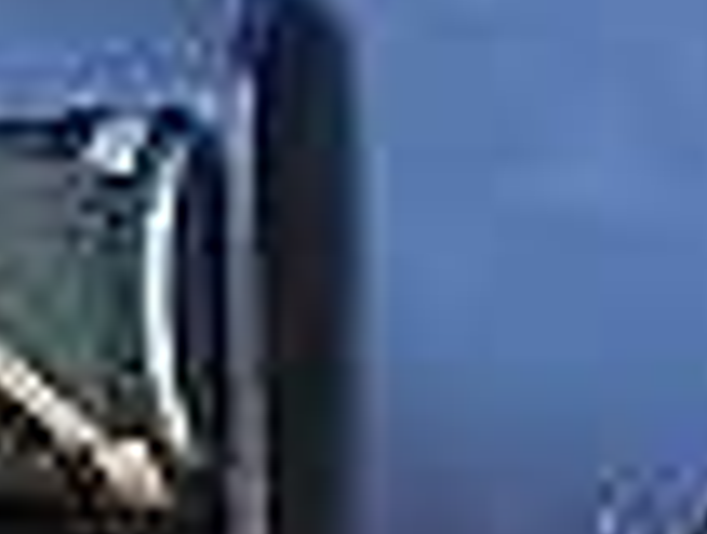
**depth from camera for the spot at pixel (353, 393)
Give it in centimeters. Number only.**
38.7

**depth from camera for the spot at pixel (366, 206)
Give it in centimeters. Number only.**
39.4

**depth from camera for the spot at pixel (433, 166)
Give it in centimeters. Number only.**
39.4

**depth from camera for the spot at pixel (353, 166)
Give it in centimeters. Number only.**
39.7

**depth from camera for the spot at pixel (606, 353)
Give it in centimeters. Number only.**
38.0

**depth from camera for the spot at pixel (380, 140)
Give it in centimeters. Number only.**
39.7

